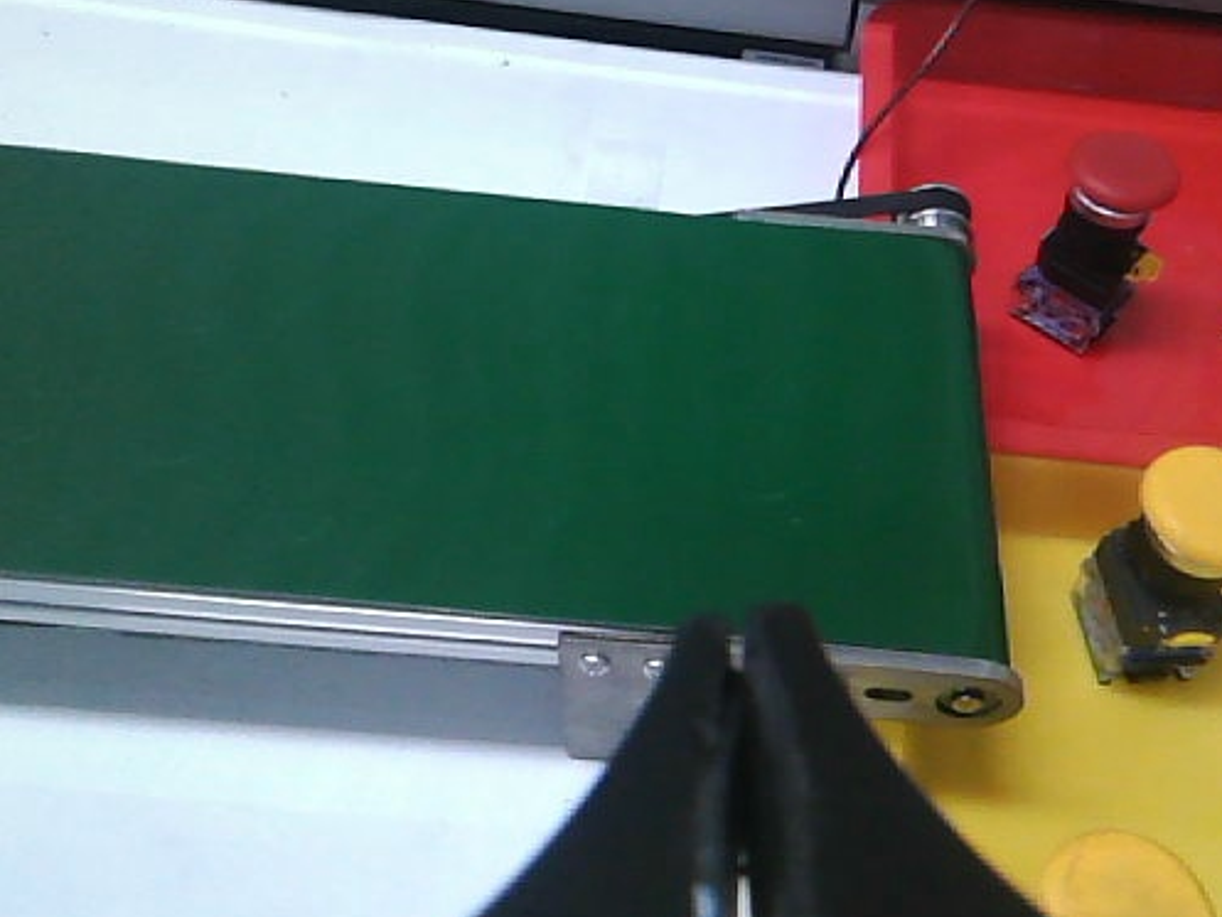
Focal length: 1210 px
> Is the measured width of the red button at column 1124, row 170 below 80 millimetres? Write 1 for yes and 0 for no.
1
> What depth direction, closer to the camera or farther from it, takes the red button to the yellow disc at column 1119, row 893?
Closer
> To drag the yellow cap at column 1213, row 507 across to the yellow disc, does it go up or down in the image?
Down
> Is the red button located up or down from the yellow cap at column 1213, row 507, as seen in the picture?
Up
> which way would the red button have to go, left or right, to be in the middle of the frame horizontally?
Left
